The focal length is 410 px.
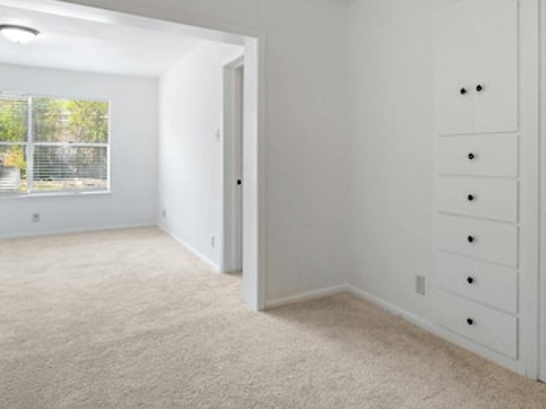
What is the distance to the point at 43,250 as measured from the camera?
6.10 metres

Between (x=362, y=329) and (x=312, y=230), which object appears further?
(x=312, y=230)

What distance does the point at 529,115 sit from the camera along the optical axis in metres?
2.00

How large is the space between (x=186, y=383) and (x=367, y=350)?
1070 millimetres

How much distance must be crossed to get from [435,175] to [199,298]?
2.33 metres

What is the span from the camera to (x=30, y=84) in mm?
7003

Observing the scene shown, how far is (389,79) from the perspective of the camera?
3.08m

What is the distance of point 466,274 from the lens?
2.50 meters

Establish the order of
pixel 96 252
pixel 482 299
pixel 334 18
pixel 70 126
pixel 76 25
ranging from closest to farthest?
pixel 482 299, pixel 334 18, pixel 76 25, pixel 96 252, pixel 70 126

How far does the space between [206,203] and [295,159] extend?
78.7 inches

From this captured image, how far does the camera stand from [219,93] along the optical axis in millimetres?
4628

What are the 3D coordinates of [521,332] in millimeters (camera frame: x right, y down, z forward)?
(1404, 727, 2153)

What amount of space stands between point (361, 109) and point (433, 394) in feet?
7.38

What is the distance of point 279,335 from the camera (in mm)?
2988

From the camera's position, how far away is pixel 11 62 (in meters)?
6.77

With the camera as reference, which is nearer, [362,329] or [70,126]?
[362,329]

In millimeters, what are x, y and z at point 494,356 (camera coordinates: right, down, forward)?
(1331, 908, 2327)

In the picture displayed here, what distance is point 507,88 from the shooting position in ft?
6.90

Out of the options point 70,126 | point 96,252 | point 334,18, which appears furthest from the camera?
point 70,126

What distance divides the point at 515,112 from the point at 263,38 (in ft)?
6.72

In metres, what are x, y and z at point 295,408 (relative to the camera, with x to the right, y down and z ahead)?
(0.14, 0.99, 2.14)

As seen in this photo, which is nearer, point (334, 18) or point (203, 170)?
point (334, 18)

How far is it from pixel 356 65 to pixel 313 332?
222 centimetres
